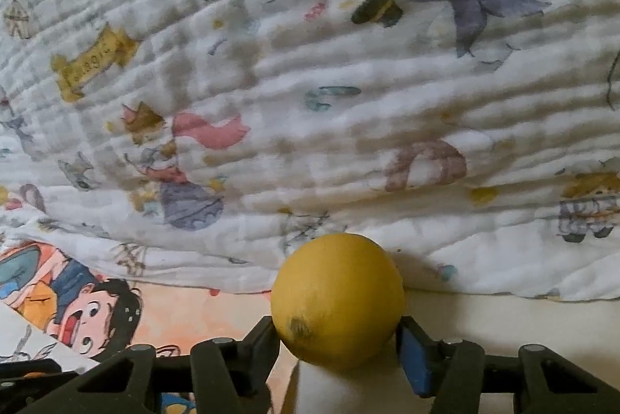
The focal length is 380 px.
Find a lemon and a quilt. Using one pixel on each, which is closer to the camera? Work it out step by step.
Lemon: at (338, 300), depth: about 12.0 cm
Quilt: at (384, 100), depth: about 14.1 cm
Comparison: 12.0 < 14.1
Closer to the camera: lemon
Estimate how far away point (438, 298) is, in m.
0.183
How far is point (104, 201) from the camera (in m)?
0.212
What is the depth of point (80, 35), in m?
0.144
